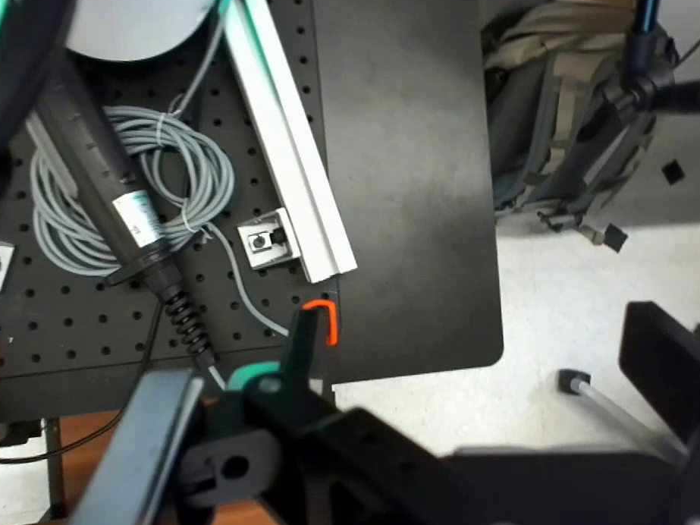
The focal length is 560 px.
The z-distance from the camera to the black bench at column 415, row 179 is 50 centimeters.
The metal rail at column 294, row 155 is at a depth of 44 centimeters.
The scene depth at the surface at column 626, row 363 is 16 centimeters.
The z-distance from the camera to the surface at column 565, row 209 is 107 centimeters.
Between the surface at column 441, row 419 and the surface at column 506, row 473, the lens is nearest to the surface at column 506, row 473.
For the surface at column 497, row 110 versus the surface at column 444, row 24, closer to the camera is the surface at column 444, row 24.
